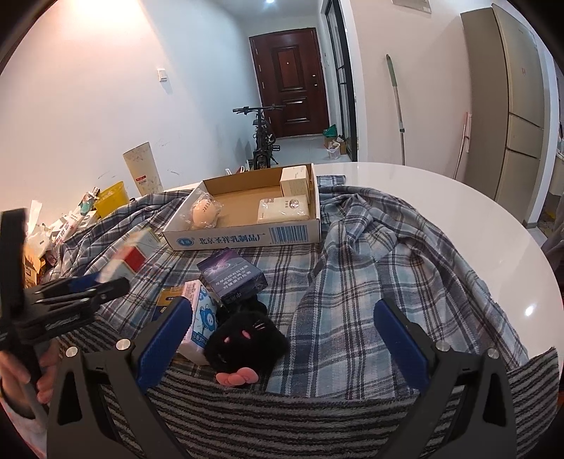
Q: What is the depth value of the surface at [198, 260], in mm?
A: 305 millimetres
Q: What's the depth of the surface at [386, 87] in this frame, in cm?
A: 106.5 centimetres
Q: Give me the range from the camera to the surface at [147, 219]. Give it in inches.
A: 15.9 inches
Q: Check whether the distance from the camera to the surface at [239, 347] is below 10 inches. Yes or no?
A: yes
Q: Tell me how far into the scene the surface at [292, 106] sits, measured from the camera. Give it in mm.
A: 3522 millimetres
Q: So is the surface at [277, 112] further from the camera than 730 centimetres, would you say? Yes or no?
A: no
